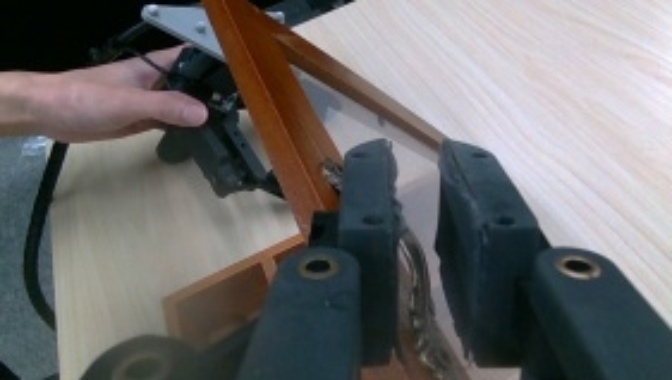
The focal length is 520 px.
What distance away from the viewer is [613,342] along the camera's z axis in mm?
56

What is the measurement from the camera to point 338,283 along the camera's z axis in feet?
0.226

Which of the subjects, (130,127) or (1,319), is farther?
(1,319)

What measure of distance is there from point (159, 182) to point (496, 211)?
40.4 cm

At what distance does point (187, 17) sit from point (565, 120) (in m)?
0.284

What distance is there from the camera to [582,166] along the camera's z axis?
36.5cm

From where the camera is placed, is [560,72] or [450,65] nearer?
[560,72]

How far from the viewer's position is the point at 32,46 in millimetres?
896

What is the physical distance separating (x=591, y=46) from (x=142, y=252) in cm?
40.8

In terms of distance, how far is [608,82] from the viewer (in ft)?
1.328

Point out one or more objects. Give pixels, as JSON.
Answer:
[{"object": "small metal latch", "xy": [414, 287]}]

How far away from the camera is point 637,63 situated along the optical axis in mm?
410

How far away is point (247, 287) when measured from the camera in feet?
1.035

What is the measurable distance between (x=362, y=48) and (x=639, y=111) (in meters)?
0.250

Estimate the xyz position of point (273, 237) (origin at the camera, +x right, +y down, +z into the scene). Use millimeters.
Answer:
(-44, 34, 386)

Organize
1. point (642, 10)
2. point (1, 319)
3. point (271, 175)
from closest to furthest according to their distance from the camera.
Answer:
point (271, 175) < point (642, 10) < point (1, 319)

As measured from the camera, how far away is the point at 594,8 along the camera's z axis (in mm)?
461

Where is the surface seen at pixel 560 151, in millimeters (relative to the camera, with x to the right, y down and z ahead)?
(168, -28, 376)
